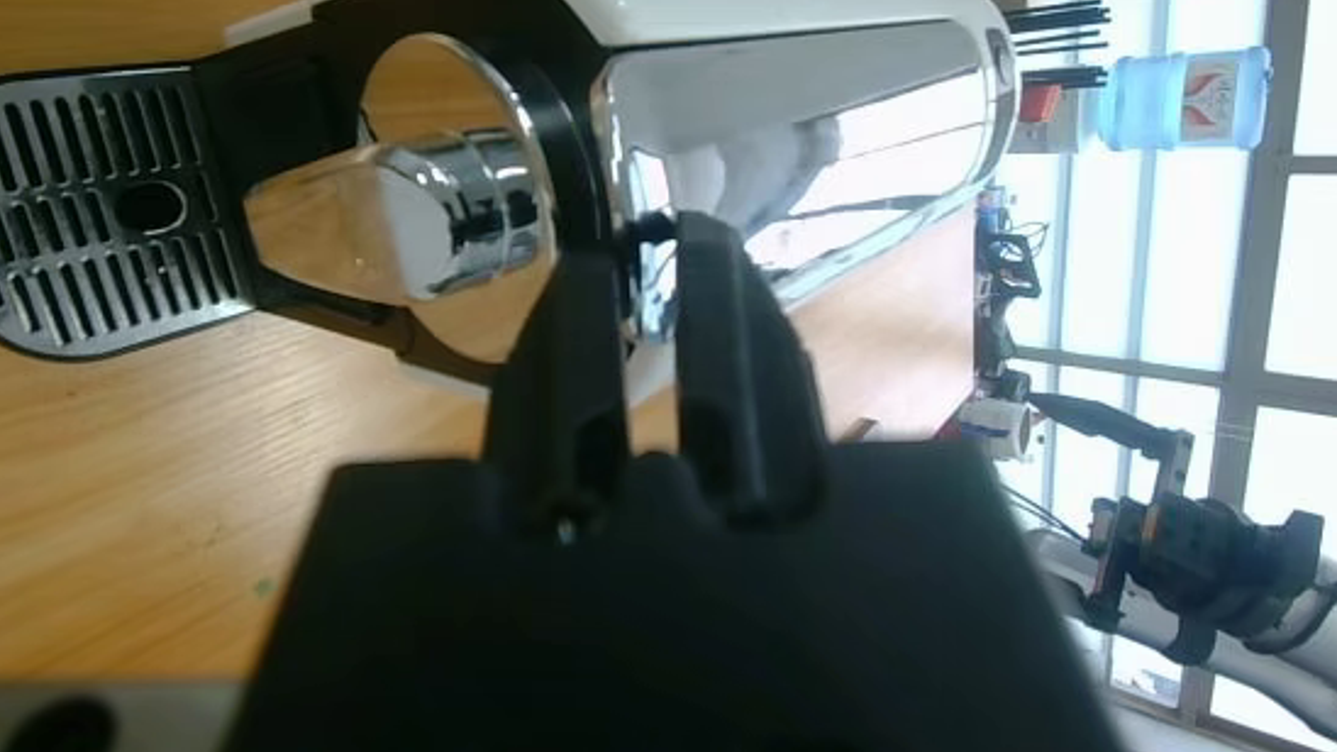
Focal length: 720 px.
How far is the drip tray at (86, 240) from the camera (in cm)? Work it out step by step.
Physical size ≈ 8.3 cm
Edges: (37, 77), (119, 351)
Size in pixels = sqrt((119 - 37)^2 + (351 - 77)^2) = 286 px
Depth = focal length * physical size / size in pixels = 720 * 8.3 / 286 = 20.9 cm
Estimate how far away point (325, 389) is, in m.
0.305
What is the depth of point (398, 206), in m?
0.125
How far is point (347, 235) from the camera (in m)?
0.131
